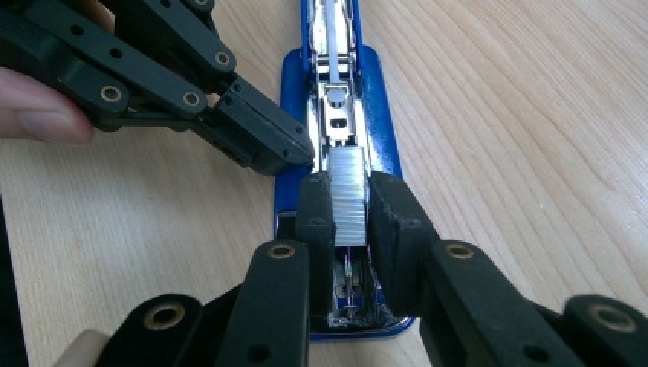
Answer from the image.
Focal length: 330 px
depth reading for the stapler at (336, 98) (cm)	13.0
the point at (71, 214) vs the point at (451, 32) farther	point at (451, 32)
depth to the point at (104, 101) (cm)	9.1
